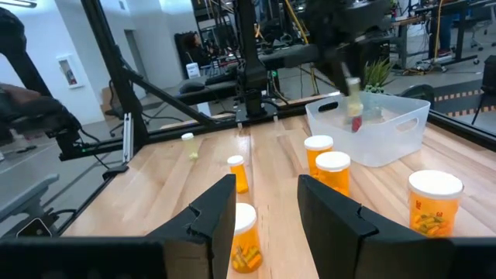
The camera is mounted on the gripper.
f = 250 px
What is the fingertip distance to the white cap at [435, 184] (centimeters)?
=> 23.5 centimetres
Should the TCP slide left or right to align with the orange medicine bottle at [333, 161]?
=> Right
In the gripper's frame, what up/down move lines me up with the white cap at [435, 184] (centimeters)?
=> 7.6 centimetres down
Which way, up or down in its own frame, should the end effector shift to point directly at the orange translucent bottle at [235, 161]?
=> Down
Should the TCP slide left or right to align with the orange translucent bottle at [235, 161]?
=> Left
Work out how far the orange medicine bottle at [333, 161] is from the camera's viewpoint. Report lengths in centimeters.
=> 33.8 centimetres
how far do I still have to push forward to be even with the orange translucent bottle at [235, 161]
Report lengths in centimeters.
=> 27.5 centimetres
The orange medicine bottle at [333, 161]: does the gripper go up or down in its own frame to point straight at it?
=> Down
